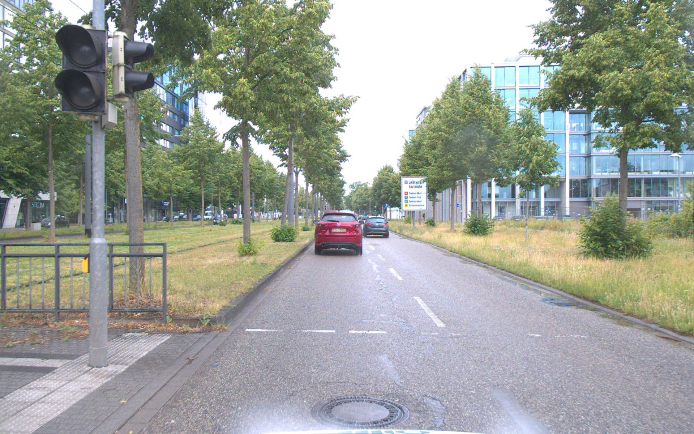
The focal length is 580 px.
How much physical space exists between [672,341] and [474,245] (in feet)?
53.5

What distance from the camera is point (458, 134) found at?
3821cm

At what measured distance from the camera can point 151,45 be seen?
5673 millimetres

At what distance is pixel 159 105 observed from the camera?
3753 centimetres

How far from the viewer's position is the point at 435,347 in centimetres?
688

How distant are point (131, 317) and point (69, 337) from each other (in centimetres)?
101

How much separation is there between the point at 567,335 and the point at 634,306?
2460mm

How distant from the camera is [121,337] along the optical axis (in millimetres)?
6933

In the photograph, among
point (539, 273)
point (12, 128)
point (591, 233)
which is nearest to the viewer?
point (539, 273)

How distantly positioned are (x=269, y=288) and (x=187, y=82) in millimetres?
6578

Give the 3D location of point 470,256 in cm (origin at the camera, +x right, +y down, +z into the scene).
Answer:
(424, 150, 2111)

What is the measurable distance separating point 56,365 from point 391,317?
4.61m

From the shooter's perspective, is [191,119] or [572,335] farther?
[191,119]

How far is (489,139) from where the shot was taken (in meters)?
37.2

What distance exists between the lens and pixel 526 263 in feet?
53.2

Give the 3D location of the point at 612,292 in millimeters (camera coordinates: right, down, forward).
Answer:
(4645, 1344, 10414)

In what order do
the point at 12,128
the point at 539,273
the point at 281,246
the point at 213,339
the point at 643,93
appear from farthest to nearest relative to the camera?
the point at 12,128 → the point at 281,246 → the point at 643,93 → the point at 539,273 → the point at 213,339

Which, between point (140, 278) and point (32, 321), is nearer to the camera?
point (32, 321)

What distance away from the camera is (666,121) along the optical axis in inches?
637

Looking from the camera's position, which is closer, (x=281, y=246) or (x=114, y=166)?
(x=281, y=246)

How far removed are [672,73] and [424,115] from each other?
4331cm

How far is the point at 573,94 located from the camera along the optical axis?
17.9 meters

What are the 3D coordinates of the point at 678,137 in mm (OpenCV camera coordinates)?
(9363, -2080, 16742)
